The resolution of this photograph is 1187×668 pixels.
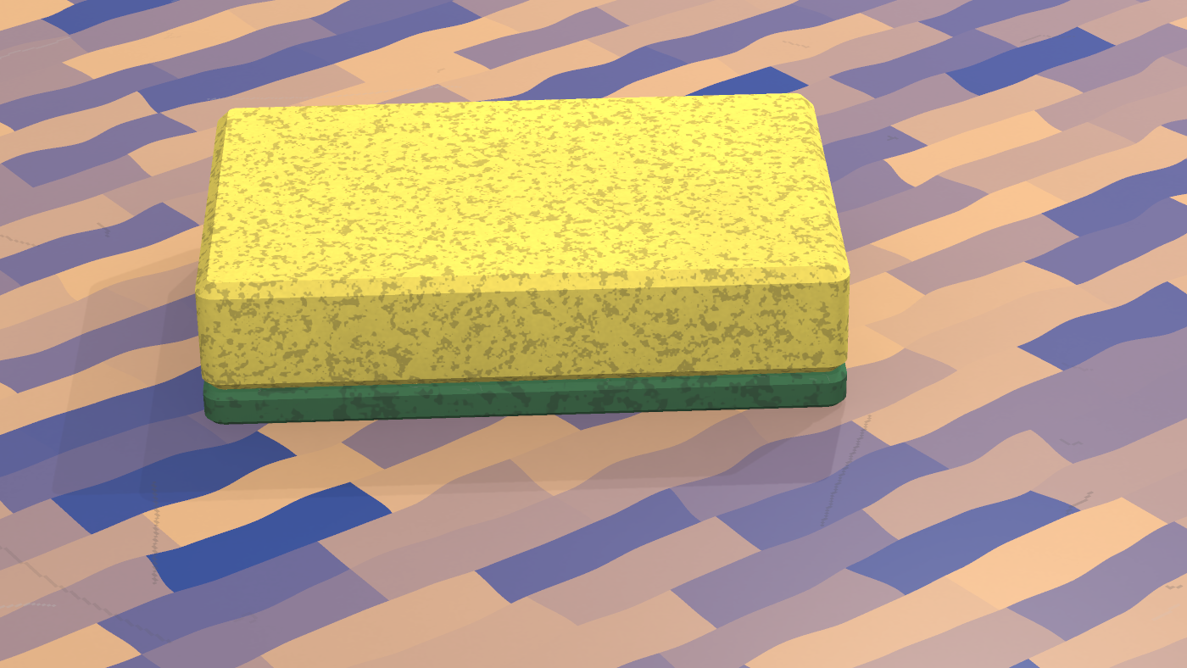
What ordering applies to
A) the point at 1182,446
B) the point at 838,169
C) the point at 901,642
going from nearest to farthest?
the point at 901,642 → the point at 1182,446 → the point at 838,169

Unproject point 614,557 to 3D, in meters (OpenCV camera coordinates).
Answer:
(0.003, 0.034, 0.512)

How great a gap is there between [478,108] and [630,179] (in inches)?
1.51

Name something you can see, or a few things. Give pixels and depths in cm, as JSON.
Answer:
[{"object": "sponge", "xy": [521, 260], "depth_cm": 54.1}]

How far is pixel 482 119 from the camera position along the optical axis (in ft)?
1.922

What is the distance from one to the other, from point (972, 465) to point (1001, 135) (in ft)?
0.390

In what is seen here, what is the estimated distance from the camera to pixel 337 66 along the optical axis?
0.666 metres

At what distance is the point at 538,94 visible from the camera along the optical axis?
2.145 ft

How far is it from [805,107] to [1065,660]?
137mm

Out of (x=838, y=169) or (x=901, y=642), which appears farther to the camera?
(x=838, y=169)

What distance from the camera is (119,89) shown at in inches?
25.91

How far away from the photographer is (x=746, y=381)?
546 millimetres

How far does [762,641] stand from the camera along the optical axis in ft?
1.615

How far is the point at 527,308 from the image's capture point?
0.538 metres

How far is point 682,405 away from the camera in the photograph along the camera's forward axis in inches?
21.56

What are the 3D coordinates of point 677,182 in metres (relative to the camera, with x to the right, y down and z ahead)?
(0.014, -0.025, 0.564)

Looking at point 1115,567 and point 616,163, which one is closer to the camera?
point 1115,567

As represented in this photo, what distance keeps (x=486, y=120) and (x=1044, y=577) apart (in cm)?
13.8
